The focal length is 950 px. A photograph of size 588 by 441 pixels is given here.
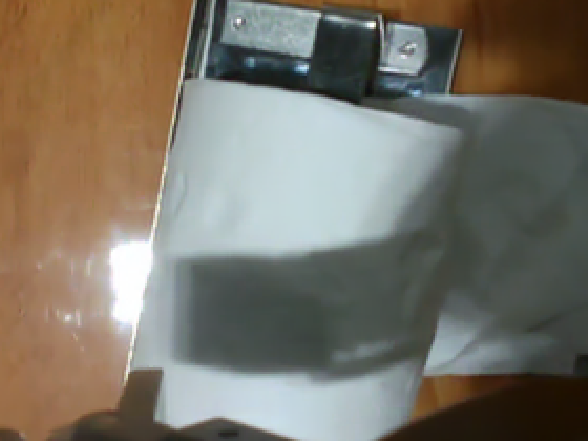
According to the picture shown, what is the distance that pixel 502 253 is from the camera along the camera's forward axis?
0.365m

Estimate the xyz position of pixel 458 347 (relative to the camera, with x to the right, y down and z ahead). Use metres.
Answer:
(0.061, 0.048, 0.367)

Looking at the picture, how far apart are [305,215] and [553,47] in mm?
158

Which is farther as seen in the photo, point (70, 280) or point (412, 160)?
point (70, 280)

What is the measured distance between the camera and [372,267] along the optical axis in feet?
0.870

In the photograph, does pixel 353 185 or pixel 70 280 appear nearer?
pixel 353 185

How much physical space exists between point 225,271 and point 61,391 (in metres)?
0.143

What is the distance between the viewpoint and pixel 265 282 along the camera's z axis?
26.2 centimetres

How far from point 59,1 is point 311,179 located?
163 mm

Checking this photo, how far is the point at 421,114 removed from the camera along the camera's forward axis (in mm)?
359

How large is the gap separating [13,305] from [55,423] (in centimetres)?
5.0

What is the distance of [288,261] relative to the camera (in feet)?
0.857

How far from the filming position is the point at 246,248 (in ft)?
0.863

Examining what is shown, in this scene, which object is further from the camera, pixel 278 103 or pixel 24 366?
pixel 24 366

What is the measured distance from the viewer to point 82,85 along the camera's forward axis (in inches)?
14.52

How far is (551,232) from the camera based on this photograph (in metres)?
0.365

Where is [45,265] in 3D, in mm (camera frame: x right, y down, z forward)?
(-99, 18, 373)

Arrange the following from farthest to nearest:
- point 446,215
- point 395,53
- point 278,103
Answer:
point 395,53
point 446,215
point 278,103

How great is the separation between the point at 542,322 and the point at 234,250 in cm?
15.4

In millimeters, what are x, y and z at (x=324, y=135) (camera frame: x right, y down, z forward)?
(8, -23, 258)

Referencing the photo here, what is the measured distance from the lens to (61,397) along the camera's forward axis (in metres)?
0.375

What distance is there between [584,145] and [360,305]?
0.143 metres

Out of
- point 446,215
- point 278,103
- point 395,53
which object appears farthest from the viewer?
point 395,53
